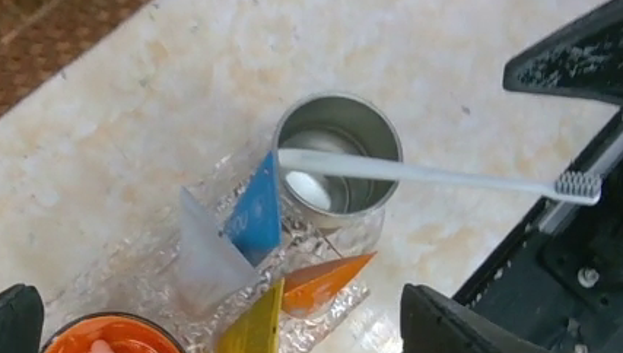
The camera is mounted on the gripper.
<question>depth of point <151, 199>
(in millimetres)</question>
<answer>Roughly 428 mm from the viewpoint.</answer>
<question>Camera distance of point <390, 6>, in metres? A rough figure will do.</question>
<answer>Depth: 0.53 m.</answer>
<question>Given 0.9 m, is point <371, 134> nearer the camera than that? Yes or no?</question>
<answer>Yes.</answer>
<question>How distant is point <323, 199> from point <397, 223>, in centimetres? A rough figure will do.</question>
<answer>About 7 cm apart.</answer>
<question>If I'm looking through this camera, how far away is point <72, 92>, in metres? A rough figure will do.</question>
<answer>Point <72, 92> sits about 0.44 m away.</answer>
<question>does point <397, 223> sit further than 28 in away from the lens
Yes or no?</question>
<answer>No.</answer>
